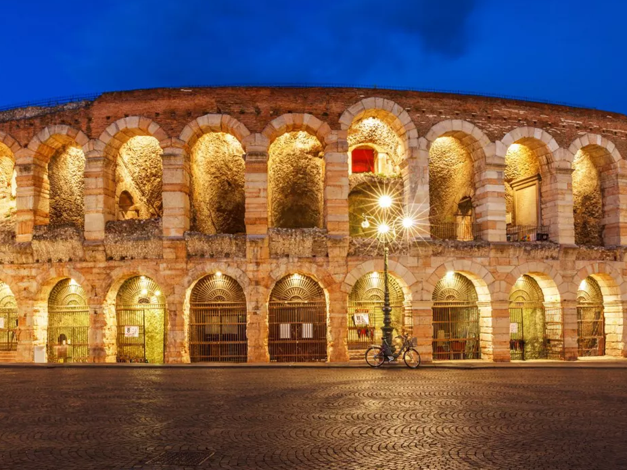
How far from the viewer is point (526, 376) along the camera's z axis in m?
18.2

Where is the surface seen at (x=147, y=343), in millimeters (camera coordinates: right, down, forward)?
(-5884, 3817, 24881)

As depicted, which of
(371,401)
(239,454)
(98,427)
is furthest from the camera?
(371,401)

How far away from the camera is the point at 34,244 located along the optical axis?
23889mm

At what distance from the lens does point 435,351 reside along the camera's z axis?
2475cm

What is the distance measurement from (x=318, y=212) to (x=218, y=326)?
5.54 m

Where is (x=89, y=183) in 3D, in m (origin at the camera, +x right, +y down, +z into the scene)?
(-7.63, -1.76, 23.76)

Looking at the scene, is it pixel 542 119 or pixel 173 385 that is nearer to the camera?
pixel 173 385

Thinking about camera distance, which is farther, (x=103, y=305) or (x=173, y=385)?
(x=103, y=305)

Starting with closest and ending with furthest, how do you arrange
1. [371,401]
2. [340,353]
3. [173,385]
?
1. [371,401]
2. [173,385]
3. [340,353]

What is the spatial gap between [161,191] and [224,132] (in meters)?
4.09

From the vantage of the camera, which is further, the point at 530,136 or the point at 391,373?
the point at 530,136

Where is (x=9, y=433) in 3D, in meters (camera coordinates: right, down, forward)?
(-4.00, 2.61, 9.28)

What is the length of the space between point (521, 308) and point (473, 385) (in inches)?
433

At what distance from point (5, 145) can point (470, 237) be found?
56.9 ft

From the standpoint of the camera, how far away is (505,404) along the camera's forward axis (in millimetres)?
12053

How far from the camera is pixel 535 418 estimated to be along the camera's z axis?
10.5 m

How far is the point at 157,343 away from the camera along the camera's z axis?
82.0 feet

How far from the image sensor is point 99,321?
23.7 m

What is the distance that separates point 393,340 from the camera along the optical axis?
76.7 feet

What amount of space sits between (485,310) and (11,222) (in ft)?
57.3

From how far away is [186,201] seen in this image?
23.6 metres

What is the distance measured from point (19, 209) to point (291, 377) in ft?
41.6
